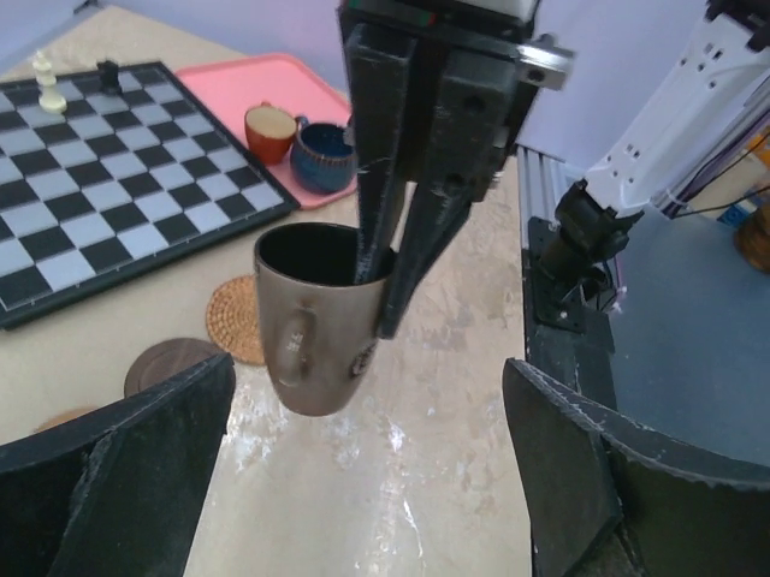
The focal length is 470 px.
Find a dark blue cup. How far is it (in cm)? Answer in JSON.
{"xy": [321, 159], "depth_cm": 55.5}
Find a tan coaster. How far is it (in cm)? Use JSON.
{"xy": [231, 313], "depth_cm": 46.3}
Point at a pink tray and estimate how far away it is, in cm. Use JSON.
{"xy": [231, 87], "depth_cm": 68.4}
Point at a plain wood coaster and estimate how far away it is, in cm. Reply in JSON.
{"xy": [175, 355], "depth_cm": 41.9}
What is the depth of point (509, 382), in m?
0.141
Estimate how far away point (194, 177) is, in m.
0.533
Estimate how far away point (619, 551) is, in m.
0.075
